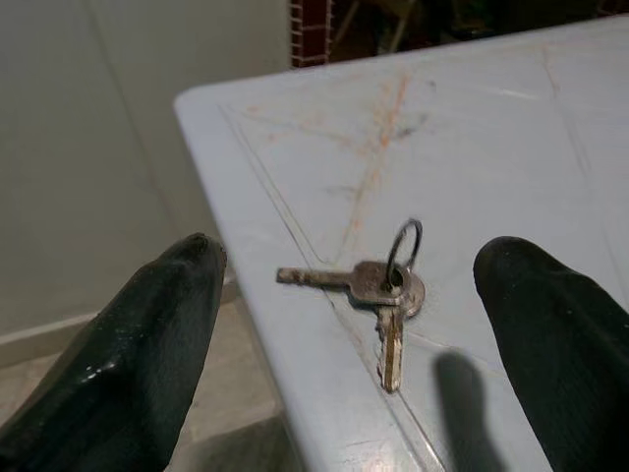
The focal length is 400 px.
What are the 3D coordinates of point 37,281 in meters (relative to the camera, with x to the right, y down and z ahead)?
(-0.579, 0.109, 0.811)

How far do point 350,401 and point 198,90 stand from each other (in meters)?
0.240

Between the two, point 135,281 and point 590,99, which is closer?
point 135,281

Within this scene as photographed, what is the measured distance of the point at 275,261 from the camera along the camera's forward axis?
0.161 meters

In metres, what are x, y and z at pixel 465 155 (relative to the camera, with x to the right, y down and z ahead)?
(0.084, -0.041, 0.220)

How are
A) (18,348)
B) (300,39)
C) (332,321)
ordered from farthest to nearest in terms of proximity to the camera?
(18,348), (300,39), (332,321)

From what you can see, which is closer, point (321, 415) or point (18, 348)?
point (321, 415)

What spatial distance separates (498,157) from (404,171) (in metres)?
0.057

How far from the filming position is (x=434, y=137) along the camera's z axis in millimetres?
234

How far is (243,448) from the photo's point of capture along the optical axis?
0.784m

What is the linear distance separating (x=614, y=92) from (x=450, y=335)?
10.30 inches

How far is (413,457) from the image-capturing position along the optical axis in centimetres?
10.7

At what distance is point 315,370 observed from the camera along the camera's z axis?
0.416 feet

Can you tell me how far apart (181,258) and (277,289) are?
0.237ft

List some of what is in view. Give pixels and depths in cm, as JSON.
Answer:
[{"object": "keys", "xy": [377, 294], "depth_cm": 14.4}]

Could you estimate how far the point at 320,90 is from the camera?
0.280m

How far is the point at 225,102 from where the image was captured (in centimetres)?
26.6

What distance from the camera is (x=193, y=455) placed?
2.552ft
